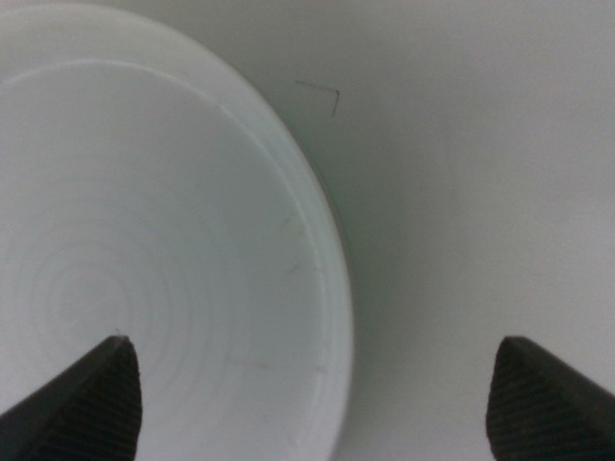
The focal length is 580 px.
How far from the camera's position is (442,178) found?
166mm

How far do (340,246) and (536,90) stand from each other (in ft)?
0.220

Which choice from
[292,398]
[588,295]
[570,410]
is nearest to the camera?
[570,410]

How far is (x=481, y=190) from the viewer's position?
16.4 centimetres

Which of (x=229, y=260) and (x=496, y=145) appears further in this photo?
(x=229, y=260)

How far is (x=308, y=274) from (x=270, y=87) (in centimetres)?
5.8

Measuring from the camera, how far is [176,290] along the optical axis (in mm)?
187

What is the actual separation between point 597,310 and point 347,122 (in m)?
0.085

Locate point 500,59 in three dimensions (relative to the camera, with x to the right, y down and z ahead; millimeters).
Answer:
(51, -46, 159)

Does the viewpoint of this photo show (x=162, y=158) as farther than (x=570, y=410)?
Yes

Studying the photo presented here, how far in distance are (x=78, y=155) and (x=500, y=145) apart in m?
0.133

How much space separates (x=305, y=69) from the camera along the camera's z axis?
0.570 ft

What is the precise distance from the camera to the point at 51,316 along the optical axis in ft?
0.651

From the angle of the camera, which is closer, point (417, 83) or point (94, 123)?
point (417, 83)

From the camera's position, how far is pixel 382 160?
17.0 centimetres

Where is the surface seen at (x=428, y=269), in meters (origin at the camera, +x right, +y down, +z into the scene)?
(0.035, 0.011, 0.169)

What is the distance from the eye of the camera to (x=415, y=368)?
172 millimetres

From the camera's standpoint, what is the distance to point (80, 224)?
0.633ft

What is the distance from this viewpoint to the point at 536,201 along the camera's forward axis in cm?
16.0

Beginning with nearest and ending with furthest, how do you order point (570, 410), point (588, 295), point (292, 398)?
point (570, 410) → point (588, 295) → point (292, 398)

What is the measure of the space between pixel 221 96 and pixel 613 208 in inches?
4.50

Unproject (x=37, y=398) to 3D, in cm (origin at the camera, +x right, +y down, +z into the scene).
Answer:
(-4.2, 2.6, 8.9)
